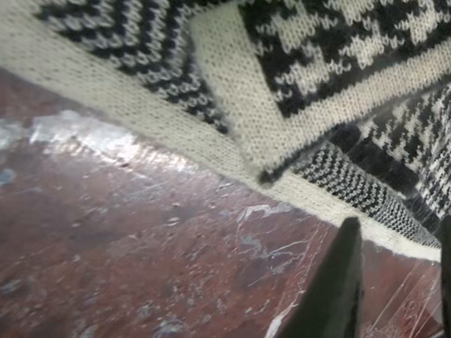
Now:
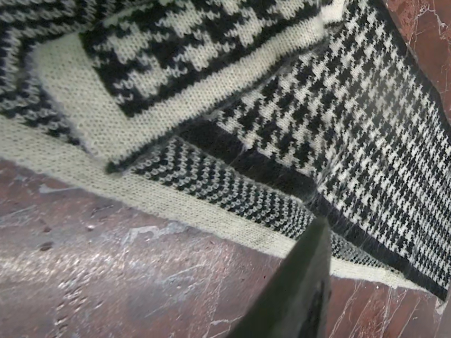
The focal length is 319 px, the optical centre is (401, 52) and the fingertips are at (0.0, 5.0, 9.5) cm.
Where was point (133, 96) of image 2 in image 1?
[292, 92]
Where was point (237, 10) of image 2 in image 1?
out of view
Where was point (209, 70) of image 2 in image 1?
[373, 69]
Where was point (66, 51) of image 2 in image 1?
[227, 29]
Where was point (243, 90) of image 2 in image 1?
[404, 97]
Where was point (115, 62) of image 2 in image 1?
[279, 51]
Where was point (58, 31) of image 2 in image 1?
out of view
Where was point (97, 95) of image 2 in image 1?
[258, 90]
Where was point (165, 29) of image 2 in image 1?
[333, 13]
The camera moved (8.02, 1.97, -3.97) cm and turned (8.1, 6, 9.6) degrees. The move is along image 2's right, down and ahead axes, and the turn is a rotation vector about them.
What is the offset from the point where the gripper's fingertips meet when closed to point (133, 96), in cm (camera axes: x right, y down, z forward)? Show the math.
Same point in image 1: (292, 92)
Lens distortion: small
Corrected for the turn = (292, 92) rotated by (-8.1, -6, -9.6) degrees = (262, 164)
Shift in x = 262 - 133 = 129 px
Pixels from centre = 262 - 401 = -139 px
Depth = (focal length * move right - pixels from centre * move ahead) / shift = (319 * 8.02 - (-139) * (-3.97)) / 129 = (2558.38 - 551.83) / 129 = 2006.55 / 129 = 15.6 cm
Right of the camera ≈ -13.1 cm
Down from the camera ≈ 2.0 cm
Offset = (right, down, depth) - fingertips = (-13.1, 2.0, 15.6) - (0.0, 5.0, 9.5) = (-13.1, -3.0, 6.1) cm
Between the fingers? no
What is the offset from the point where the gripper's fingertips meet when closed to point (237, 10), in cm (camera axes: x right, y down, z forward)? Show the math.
Same point in image 1: out of view, so can't triangulate
Depth ≈ 17.7 cm
Right of the camera = (x - centre x) * depth / focal length = (237 - 401) * 17.7 / 319 = -9.1 cm
Down from the camera = (y - centre y) * depth / focal length = (10 - 52) * 17.7 / 319 = -2.3 cm
Offset = (right, down, depth) - fingertips = (-9.1, -2.3, 17.7) - (0.0, 5.0, 9.5) = (-9.1, -7.3, 8.2) cm
Between the fingers? no
